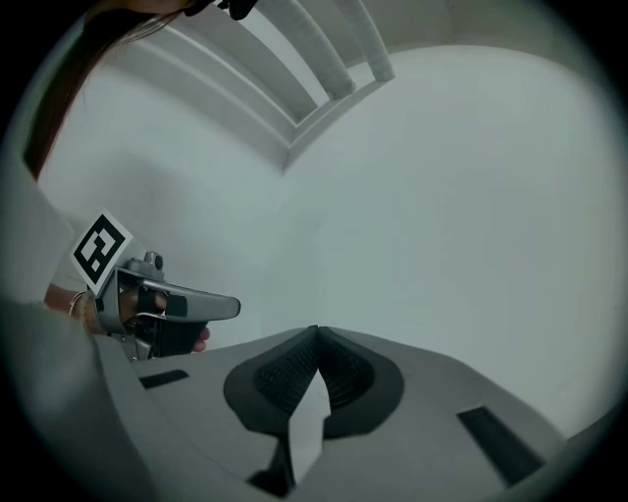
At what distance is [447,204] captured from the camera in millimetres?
236

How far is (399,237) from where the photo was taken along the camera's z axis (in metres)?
0.281

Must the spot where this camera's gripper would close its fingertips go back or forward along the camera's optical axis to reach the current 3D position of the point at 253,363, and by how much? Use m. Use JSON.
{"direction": "back", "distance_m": 0.050}

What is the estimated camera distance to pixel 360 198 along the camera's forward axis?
14.07 inches

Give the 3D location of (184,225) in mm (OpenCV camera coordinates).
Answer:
(-362, -71, 329)

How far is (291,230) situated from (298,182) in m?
0.199

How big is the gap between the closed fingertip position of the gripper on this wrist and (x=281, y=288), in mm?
350

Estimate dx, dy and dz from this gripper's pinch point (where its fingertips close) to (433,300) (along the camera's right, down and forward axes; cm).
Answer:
(21.7, 3.6, 11.0)

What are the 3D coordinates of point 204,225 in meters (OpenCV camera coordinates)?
(-0.328, -0.073, 0.375)

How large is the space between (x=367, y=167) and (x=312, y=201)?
0.632ft

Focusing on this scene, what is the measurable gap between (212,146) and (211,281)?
437mm

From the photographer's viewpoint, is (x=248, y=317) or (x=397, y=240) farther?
(x=248, y=317)

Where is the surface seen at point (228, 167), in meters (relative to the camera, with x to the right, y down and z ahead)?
(-0.301, -0.288, 0.426)

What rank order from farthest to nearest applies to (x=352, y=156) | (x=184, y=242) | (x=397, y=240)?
(x=352, y=156)
(x=184, y=242)
(x=397, y=240)

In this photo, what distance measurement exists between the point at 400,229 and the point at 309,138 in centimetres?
60.0

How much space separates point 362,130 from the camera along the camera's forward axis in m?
0.416

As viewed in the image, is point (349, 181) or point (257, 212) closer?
point (349, 181)

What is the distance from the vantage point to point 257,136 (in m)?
0.510

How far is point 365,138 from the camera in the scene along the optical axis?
0.401 m

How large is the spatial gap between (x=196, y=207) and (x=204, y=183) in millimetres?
81

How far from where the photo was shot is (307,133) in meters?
0.614

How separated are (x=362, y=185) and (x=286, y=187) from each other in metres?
0.328

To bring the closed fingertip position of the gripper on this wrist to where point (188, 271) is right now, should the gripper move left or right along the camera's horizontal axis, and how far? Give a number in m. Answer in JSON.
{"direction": "left", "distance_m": 0.343}

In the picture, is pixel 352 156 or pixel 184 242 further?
pixel 352 156

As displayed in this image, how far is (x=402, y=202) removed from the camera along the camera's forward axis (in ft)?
0.964

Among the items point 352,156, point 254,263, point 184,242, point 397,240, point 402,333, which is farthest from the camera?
point 254,263

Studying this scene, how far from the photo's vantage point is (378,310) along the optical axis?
0.269 m
